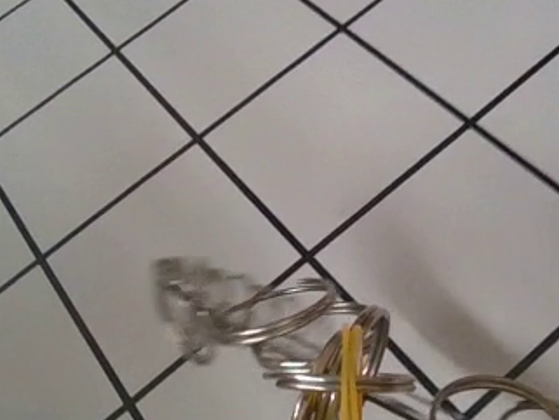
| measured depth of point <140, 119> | 390 millimeters |
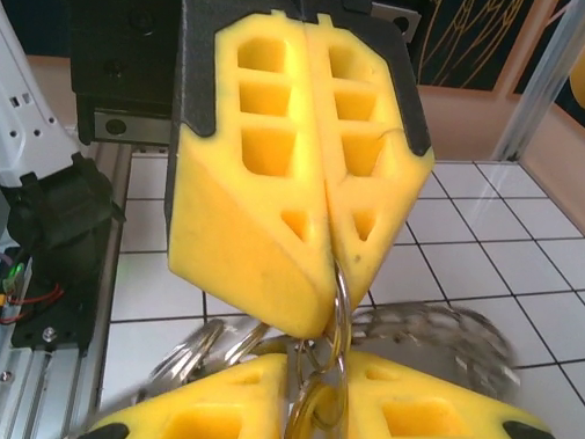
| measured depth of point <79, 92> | 125 millimeters |
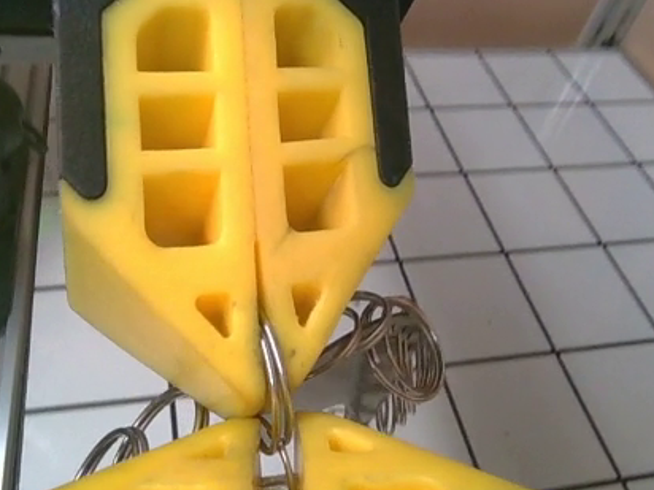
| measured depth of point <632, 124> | 736 millimeters |
